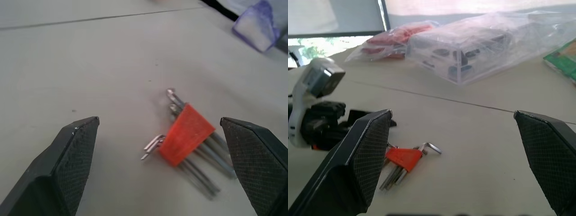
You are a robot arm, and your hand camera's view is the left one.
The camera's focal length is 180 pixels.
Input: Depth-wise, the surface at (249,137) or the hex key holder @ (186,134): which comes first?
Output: That would be the surface at (249,137).
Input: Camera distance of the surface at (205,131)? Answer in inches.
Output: Around 4.1 in.
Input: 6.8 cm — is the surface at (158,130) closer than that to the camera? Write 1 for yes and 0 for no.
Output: 0
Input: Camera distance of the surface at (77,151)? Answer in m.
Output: Estimated at 0.070 m.
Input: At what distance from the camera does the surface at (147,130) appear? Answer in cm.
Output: I'd estimate 12.5 cm.
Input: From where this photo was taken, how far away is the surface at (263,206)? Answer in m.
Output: It's about 0.066 m away.
